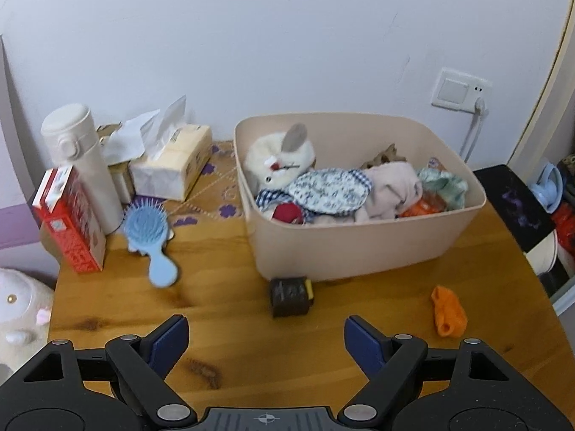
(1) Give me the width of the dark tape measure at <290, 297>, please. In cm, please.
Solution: roughly 4.7 centimeters
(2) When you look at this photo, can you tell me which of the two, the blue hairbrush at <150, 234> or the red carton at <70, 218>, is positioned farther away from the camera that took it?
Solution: the blue hairbrush
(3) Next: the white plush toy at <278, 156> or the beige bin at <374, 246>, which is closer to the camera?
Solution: the beige bin
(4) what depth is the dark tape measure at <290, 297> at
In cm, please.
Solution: roughly 32.7 centimeters
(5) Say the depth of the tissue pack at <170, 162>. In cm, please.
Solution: roughly 40.1 centimeters
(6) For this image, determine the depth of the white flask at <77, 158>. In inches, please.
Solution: roughly 11.6 inches
